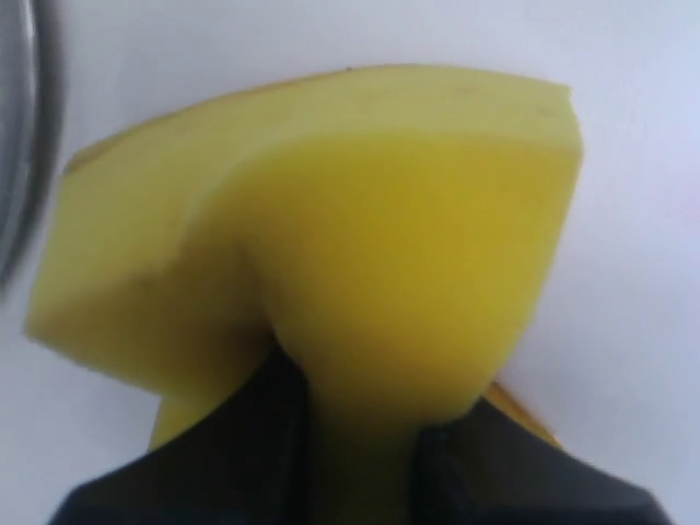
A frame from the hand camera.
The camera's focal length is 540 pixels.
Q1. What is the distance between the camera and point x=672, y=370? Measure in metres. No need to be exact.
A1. About 0.12 m from the camera.

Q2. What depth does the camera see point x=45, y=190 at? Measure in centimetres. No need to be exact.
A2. Around 15 cm.

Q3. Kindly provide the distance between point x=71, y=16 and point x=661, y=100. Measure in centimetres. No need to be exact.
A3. Close to 13 cm.

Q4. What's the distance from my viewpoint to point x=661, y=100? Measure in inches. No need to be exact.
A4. The depth is 4 in.

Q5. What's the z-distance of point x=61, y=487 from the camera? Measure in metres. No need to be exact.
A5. Its depth is about 0.18 m.

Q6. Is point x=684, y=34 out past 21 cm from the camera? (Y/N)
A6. N

